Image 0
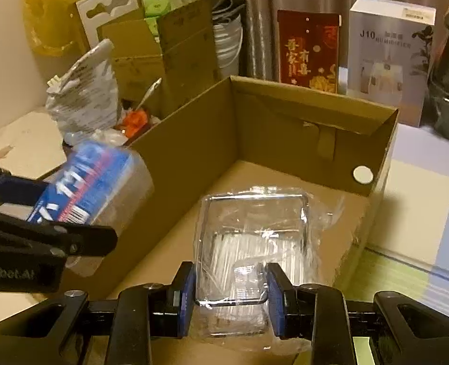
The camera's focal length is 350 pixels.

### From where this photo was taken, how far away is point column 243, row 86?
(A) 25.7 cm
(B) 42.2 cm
B

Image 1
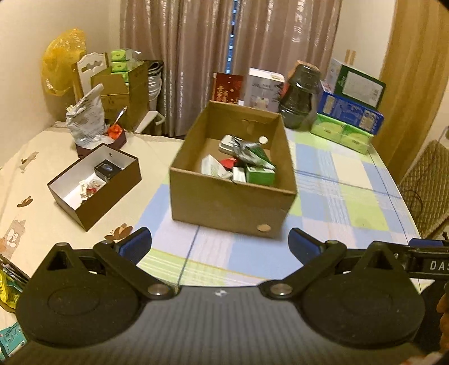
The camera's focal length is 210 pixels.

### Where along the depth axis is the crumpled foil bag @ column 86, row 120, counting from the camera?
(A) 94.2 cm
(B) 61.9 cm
A

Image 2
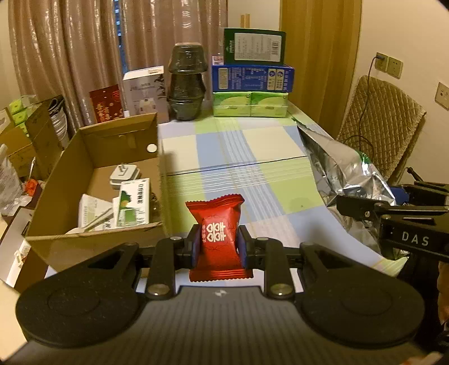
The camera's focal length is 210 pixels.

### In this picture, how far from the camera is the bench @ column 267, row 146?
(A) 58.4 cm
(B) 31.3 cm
A

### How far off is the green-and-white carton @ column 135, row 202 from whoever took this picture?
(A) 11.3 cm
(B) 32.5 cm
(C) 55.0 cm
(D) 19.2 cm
B

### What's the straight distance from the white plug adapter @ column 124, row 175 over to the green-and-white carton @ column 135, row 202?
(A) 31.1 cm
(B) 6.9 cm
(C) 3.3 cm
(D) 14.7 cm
D

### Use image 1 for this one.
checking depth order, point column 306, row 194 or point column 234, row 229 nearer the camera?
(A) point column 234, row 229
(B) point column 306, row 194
A

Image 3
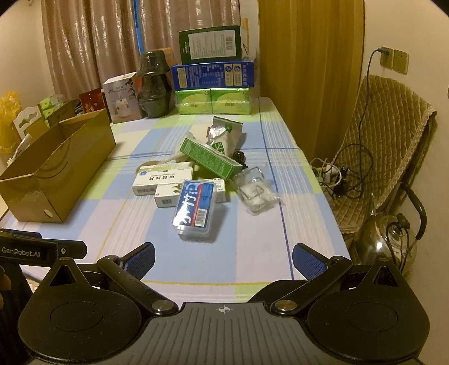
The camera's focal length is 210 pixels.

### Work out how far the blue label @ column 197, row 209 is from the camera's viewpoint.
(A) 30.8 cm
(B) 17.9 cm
A

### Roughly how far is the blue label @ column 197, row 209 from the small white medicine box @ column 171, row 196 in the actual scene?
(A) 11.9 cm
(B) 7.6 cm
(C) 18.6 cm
B

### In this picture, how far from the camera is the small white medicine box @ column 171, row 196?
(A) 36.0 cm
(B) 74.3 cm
A

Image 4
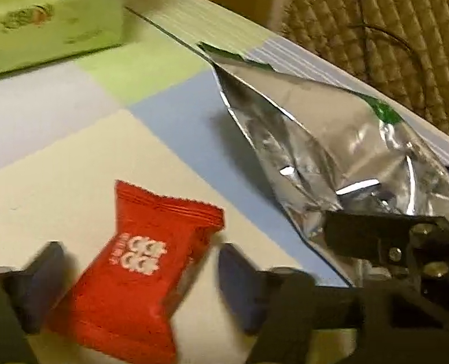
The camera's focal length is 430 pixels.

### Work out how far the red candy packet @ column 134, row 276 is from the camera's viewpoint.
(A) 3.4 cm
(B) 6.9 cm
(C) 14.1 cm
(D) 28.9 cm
C

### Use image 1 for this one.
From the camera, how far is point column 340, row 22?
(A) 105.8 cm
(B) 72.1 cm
A

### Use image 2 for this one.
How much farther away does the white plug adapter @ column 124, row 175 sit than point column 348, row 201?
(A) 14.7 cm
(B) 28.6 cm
B

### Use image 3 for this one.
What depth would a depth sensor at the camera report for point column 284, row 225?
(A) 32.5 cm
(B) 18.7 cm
A

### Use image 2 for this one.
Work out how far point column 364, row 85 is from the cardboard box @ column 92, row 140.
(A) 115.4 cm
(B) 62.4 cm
A

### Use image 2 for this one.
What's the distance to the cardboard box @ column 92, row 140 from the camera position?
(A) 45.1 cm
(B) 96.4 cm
A

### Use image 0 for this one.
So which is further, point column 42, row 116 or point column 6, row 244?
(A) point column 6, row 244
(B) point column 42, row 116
B

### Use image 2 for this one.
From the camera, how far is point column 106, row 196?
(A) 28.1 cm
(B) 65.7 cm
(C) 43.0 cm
C

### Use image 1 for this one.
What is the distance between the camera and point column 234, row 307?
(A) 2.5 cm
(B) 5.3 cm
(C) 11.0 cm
B

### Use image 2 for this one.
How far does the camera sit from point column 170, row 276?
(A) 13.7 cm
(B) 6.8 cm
B

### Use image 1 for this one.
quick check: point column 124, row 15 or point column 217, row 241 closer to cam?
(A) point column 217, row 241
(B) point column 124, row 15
A

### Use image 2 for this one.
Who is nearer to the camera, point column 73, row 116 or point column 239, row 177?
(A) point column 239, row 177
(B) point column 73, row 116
A

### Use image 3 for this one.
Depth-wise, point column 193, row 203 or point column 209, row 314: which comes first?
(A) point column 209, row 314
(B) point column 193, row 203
A

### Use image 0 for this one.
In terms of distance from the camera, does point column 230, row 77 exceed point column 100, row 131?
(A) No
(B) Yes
A

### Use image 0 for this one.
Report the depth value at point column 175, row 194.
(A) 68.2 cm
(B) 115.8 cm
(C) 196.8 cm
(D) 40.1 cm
D

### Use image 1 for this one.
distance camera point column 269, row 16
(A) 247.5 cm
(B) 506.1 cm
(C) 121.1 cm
C

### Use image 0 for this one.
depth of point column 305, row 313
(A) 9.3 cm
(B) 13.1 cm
A

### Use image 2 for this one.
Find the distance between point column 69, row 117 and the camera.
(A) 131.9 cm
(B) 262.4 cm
A

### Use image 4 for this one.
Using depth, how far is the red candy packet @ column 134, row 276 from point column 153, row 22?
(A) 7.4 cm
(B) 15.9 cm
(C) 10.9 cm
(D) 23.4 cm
D

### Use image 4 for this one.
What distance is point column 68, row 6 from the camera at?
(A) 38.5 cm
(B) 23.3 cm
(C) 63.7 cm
B

